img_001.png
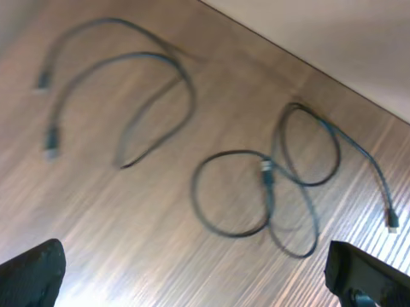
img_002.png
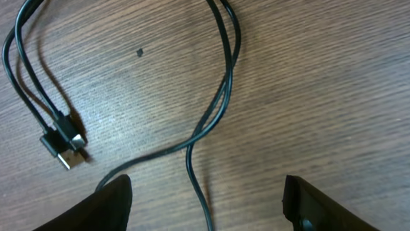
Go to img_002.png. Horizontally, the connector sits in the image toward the left.
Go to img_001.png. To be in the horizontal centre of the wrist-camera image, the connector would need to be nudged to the left.
